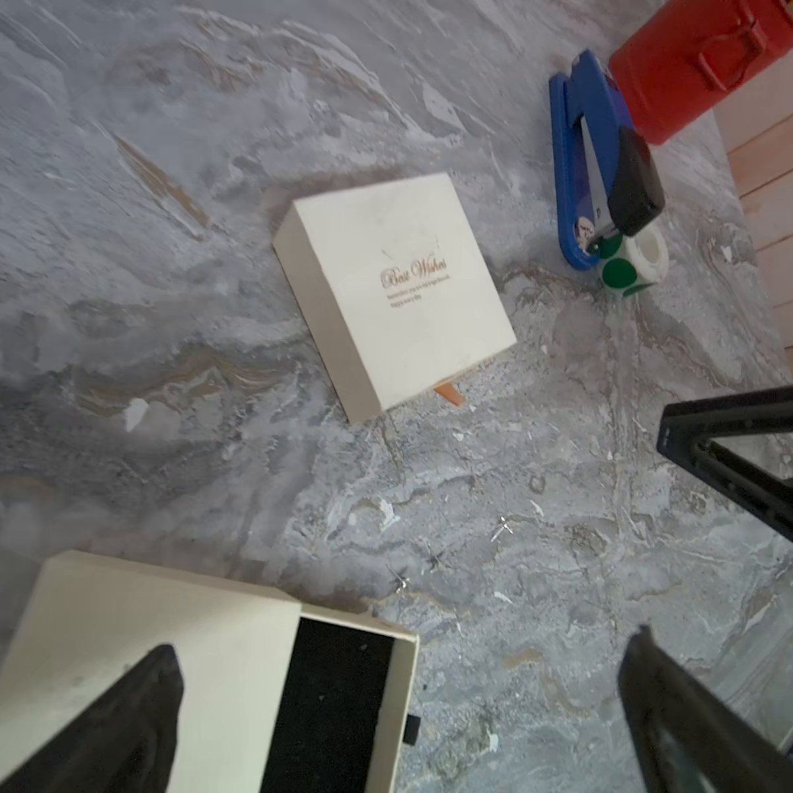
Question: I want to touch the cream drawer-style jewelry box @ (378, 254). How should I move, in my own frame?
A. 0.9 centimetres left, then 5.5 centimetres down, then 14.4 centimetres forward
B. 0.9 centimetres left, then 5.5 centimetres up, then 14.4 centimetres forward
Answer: B

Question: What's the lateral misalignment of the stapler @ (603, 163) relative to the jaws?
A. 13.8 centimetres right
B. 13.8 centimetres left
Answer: A

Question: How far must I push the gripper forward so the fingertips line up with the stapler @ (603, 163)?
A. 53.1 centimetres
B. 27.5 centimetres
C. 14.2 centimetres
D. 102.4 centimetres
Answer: B

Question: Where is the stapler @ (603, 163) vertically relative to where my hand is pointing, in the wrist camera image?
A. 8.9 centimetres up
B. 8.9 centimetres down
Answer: A

